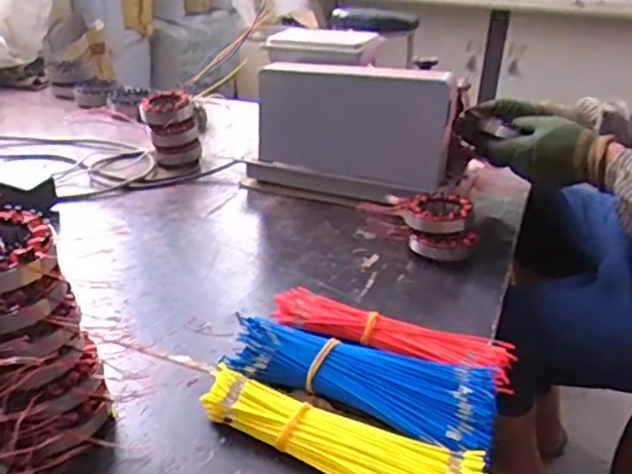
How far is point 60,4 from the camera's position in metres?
1.810

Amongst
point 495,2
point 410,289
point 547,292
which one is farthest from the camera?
point 495,2

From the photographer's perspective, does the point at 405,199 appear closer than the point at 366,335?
No

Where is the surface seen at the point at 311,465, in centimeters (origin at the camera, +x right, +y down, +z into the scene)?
(-0.4, 18.2, 50.0)

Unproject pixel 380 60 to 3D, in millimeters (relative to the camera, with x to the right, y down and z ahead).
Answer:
(239, -655, 2347)

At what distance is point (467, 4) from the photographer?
7.752ft

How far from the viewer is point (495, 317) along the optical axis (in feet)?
2.320

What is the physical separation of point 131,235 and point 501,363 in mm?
528

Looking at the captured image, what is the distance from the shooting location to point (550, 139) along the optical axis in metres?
0.856

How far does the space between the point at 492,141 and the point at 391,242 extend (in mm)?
232

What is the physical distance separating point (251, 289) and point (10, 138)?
0.697 m

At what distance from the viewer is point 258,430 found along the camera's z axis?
518 mm

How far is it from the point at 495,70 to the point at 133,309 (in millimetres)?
2224

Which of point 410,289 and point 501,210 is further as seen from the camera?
point 501,210

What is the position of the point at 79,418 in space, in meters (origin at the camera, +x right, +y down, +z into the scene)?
(-0.193, 0.148, 0.505)

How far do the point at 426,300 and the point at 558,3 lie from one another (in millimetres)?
1791

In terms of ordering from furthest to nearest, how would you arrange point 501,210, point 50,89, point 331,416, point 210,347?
1. point 50,89
2. point 501,210
3. point 210,347
4. point 331,416

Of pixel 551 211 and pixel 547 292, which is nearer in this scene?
pixel 547 292

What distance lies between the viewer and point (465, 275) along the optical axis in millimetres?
770

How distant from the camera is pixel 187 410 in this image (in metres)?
0.558

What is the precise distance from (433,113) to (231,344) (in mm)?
462

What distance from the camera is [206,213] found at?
0.945 m

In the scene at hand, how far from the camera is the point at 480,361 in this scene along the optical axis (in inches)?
23.95
